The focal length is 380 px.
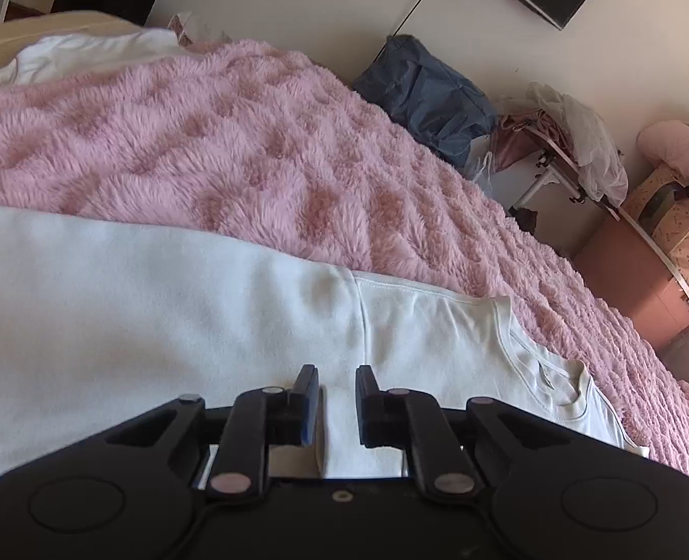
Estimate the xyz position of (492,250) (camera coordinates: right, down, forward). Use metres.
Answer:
(0.202, -0.040, 0.494)

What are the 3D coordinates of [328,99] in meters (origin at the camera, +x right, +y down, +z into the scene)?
(-0.025, -0.281, 0.549)

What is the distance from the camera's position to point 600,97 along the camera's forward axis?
4.099ft

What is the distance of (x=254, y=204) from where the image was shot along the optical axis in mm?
267

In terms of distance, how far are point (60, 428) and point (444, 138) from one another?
54.24 inches

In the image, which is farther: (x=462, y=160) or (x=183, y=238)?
(x=462, y=160)

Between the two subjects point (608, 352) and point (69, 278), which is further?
point (608, 352)

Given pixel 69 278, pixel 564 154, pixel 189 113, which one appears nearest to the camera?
pixel 69 278

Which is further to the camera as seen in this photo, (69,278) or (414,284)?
(414,284)

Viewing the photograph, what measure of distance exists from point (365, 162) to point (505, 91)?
1.275 meters

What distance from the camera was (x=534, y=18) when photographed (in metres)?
1.137

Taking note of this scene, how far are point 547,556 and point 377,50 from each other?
5.335 ft

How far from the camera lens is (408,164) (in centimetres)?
59.8

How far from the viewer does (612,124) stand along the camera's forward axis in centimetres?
130.1

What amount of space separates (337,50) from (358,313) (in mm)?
1458

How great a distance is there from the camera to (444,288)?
0.353 metres

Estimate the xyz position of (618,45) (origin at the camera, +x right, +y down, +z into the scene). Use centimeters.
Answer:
(117.5, -100.9, 108.3)

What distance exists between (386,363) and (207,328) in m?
0.120

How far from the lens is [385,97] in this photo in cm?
123.6

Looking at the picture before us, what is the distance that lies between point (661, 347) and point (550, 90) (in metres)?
1.188

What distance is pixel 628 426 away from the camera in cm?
42.3

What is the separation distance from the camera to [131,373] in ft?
0.485

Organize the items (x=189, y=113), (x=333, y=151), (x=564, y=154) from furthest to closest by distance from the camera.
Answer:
(x=564, y=154) → (x=333, y=151) → (x=189, y=113)
